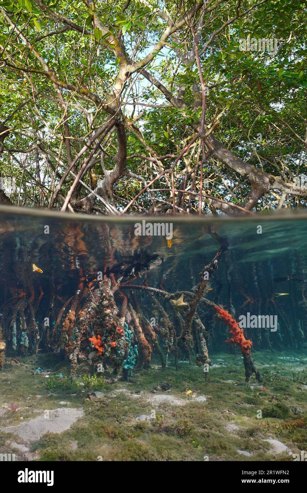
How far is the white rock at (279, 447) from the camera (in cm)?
403.1
